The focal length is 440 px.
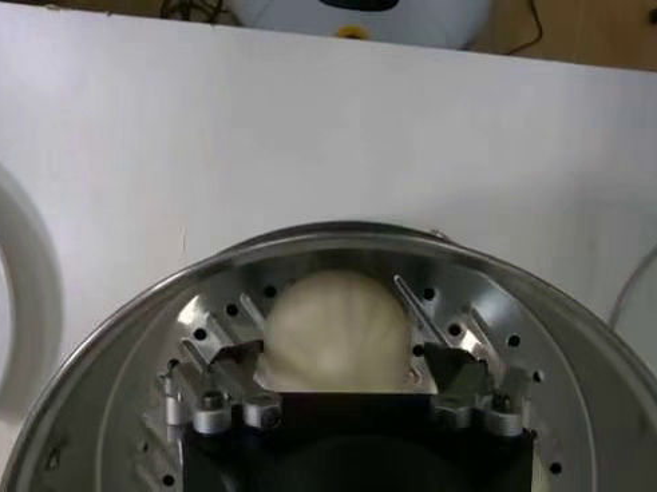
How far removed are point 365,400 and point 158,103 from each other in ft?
1.057

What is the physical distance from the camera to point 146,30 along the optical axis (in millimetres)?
369

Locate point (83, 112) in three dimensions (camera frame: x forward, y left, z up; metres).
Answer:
(0.373, 0.212, 0.115)

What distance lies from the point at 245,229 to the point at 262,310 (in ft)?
0.507

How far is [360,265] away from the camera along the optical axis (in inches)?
9.38

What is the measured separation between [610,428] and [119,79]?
1.399ft

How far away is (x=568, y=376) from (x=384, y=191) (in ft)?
0.664

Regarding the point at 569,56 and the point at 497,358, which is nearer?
the point at 497,358

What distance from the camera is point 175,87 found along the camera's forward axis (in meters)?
0.372

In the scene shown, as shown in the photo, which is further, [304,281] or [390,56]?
[390,56]

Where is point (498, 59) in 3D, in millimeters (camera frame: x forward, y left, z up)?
(373, -144, 158)

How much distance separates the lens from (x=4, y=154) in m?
0.375

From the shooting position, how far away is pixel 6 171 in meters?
0.376

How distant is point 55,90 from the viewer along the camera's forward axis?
1.218 feet

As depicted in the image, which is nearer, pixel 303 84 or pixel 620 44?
pixel 303 84

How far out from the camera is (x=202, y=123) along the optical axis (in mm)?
375

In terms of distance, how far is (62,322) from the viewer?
388mm

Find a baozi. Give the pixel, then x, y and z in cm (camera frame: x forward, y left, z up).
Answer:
(333, 332), at (22.3, -0.3, -4.4)
